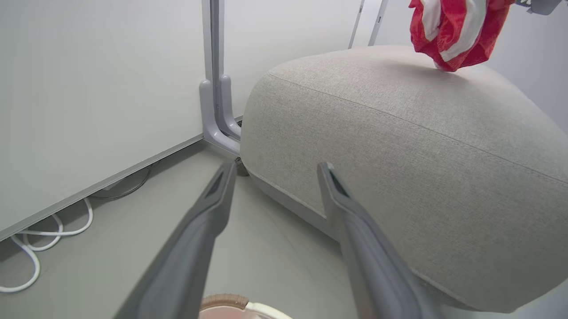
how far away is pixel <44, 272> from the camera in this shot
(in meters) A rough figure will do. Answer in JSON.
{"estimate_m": 0.37}
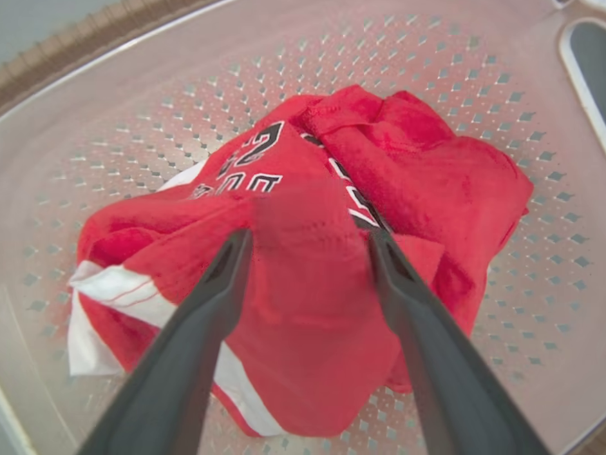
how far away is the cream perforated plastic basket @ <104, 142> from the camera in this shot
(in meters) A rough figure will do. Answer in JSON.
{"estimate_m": 0.15}
